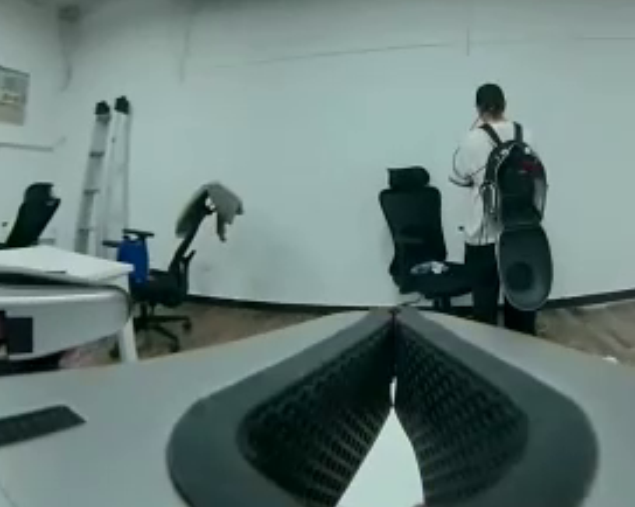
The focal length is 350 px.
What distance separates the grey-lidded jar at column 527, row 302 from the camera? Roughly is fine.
I can't see the grey-lidded jar here.
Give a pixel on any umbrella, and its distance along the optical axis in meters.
I'd need a view that shows the umbrella, and this one doesn't.
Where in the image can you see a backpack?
column 496, row 192
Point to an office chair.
column 412, row 227
